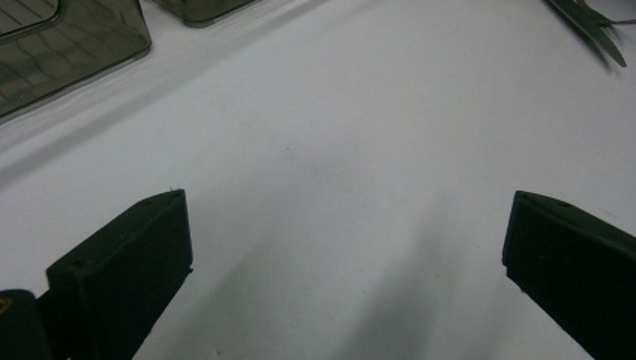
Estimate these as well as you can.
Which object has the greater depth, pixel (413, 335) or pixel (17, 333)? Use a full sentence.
Looking at pixel (413, 335) and pixel (17, 333), the one further back is pixel (413, 335).
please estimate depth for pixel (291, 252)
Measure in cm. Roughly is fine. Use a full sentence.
The scene depth at pixel (291, 252) is 12 centimeters.
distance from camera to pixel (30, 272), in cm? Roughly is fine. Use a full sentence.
Seen from the camera, pixel (30, 272) lies at a depth of 11 centimeters.
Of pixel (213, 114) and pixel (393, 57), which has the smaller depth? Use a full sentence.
Looking at pixel (213, 114) and pixel (393, 57), what sits nearer the lens is pixel (213, 114).
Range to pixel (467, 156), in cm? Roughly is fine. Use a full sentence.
The distance from the camera to pixel (467, 156) is 16 centimeters.
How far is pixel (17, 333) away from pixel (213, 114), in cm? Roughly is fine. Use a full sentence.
The real-world distance between pixel (17, 333) and pixel (213, 114) is approximately 12 centimeters.
